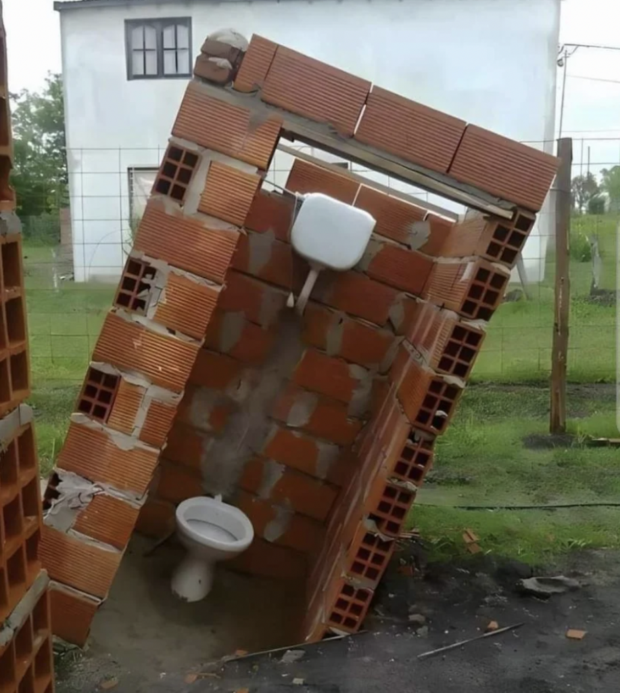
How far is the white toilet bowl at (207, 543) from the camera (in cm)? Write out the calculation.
Opposite edges: (197, 496), (197, 602)
Actual size ≈ 36.5 cm
Size in pixels = 602 − 496 = 106 px
Focal length ≈ 740 px
Distance from the camera = focal length × actual size / size in pixels = 740 × 36.5 / 106 = 254.8 cm
